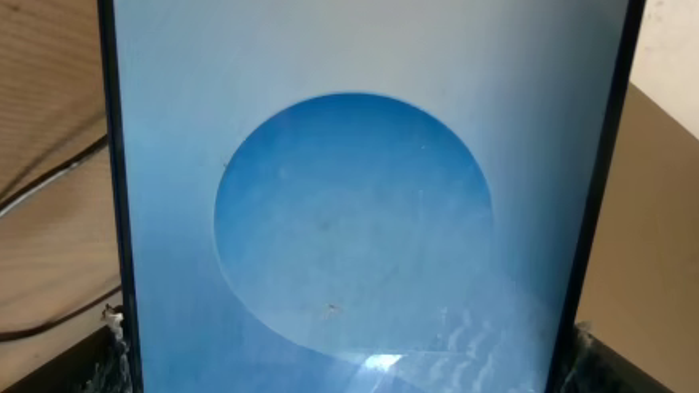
Input: distance from pixel (x=530, y=181) to pixel (x=208, y=168)? Answer in inches. Leave out the unit.
Output: 1.8
Input: Which is farther away in this picture, pixel (x=661, y=197) or pixel (x=530, y=181)?
Output: pixel (x=661, y=197)
Input: From the camera, how far is the phone located at (x=364, y=205)? Answer in inches. Leave out the unit.
Output: 3.0
Input: For this image, is pixel (x=653, y=155) less than 20 inches away from the camera?
Output: No.
